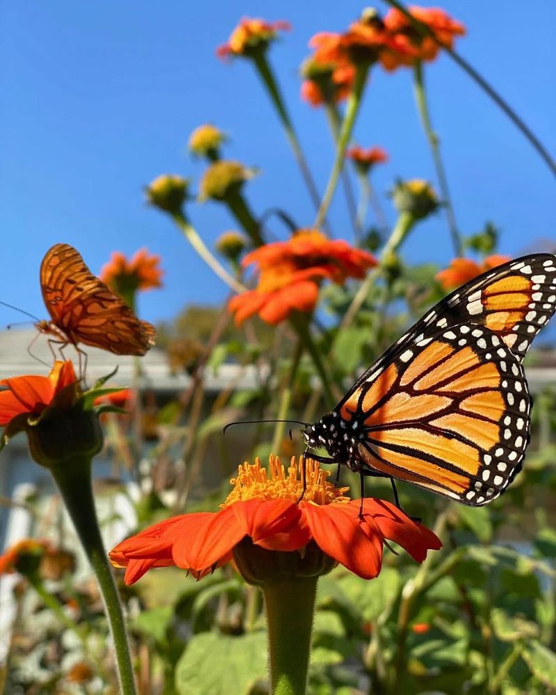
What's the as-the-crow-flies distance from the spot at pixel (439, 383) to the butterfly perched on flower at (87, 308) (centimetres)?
Just about 10.2 cm.
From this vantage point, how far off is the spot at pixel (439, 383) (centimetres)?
About 35.6 cm from the camera.
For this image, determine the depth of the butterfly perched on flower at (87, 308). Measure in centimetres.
That's 31.9 cm.
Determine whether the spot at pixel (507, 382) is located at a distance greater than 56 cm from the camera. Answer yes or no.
no
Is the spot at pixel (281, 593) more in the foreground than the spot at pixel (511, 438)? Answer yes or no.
yes
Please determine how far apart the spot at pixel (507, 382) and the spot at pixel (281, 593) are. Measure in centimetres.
About 10.8 cm.
